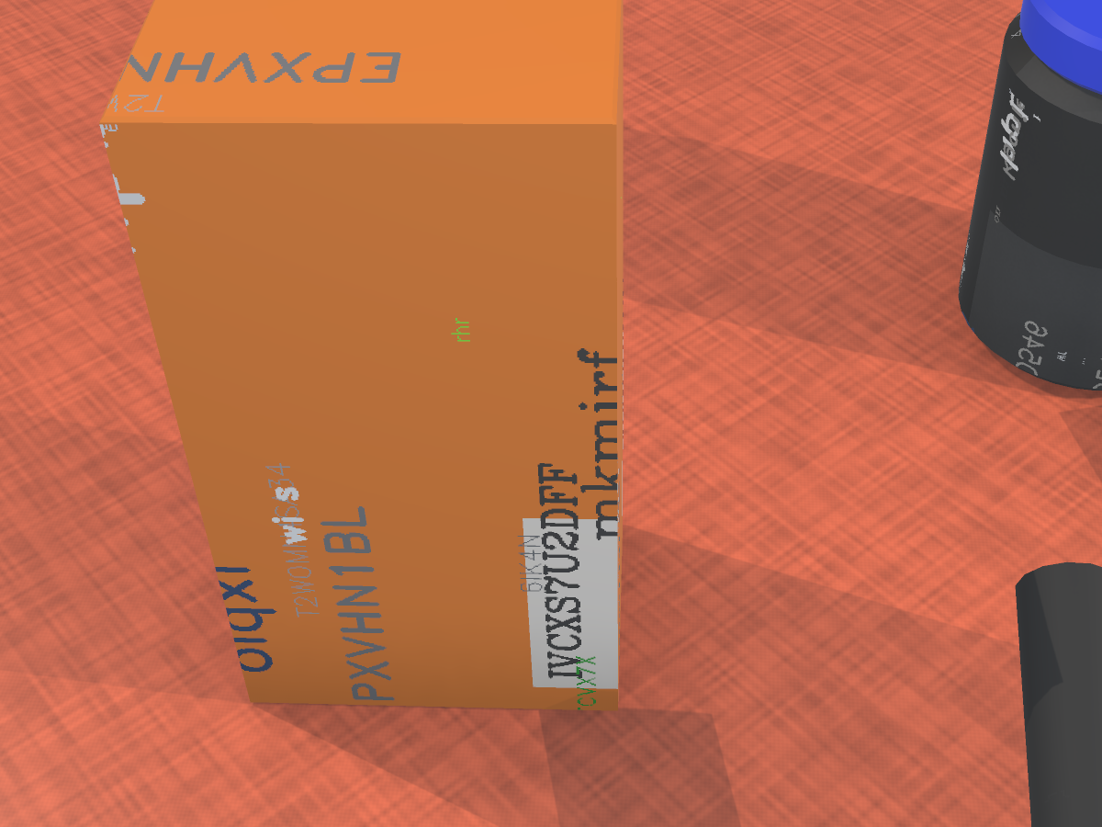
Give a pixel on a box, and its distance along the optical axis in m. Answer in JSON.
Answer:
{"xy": [392, 334], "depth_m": 0.320}

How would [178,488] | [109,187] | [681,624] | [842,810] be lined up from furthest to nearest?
[109,187] → [178,488] → [681,624] → [842,810]

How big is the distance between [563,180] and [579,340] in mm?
38

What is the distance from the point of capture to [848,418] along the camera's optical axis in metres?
0.475

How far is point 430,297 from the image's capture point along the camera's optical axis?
0.313 metres

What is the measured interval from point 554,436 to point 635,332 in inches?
6.80

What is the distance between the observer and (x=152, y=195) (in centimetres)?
30.0

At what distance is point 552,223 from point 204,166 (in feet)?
0.209

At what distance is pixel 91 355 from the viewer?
0.505 m

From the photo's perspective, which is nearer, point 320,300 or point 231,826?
point 320,300

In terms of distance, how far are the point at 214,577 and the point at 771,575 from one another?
0.489 ft

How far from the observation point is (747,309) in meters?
0.512

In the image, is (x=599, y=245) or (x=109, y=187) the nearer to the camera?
(x=599, y=245)

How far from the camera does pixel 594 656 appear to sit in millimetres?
387

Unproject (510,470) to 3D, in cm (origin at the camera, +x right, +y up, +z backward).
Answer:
(-0.9, -1.2, -34.5)

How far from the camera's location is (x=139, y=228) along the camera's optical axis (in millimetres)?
305

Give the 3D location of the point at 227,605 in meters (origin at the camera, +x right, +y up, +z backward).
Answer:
(-0.076, -0.045, -0.381)

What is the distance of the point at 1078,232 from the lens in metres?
0.440
